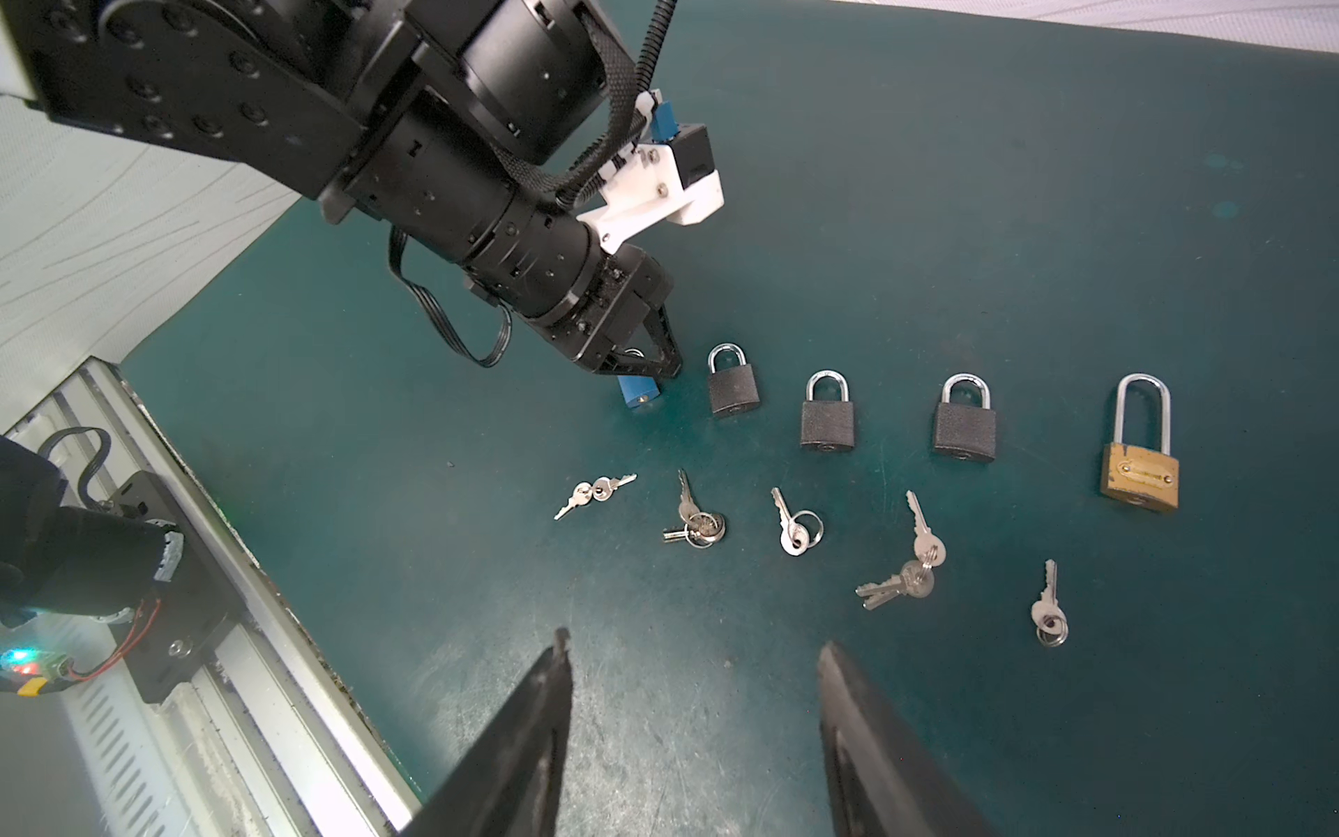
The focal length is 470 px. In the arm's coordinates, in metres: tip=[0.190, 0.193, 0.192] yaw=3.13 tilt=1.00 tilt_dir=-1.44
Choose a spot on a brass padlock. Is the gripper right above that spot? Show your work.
Brass padlock: pixel (1139, 474)
Spot straight below the gripper: (763, 683)
Offset right in the image ~ 0.200 m
Offset up in the image ~ 0.085 m
Image right, in the arm's axes = (cos(yaw), sin(yaw)) = (cos(3.13), sin(3.13)) = (-1.000, 0.012)
Image up, in the arm's axes = (-sin(yaw), cos(yaw)) = (-0.012, -1.000)
Move = offset right * image right + offset up * image up = 0.200 * (-1.000, 0.012) + 0.085 * (-0.012, -1.000) = (-0.201, -0.083) m
Goal = tip + move = (0.190, 0.193) + (-0.201, -0.083) = (-0.011, 0.110) m
Distance to move = sqrt((-0.201)**2 + (-0.083)**2) = 0.217 m
Lined up (within 0.02 m)? 0.217 >= 0.02, so no
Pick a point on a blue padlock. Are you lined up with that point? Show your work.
Blue padlock: pixel (637, 395)
Spot straight below the gripper: (763, 683)
Offset right in the image ~ -0.074 m
Offset up in the image ~ 0.166 m
Image right, in the arm's axes = (cos(yaw), sin(yaw)) = (cos(3.13), sin(3.13)) = (-1.000, 0.012)
Image up, in the arm's axes = (-sin(yaw), cos(yaw)) = (-0.012, -1.000)
Move = offset right * image right + offset up * image up = -0.074 * (-1.000, 0.012) + 0.166 * (-0.012, -1.000) = (0.072, -0.167) m
Goal = tip + move = (0.190, 0.193) + (0.072, -0.167) = (0.262, 0.026) m
Distance to move = sqrt(0.072**2 + (-0.167)**2) = 0.182 m
Lined up (within 0.02 m)? 0.182 >= 0.02, so no
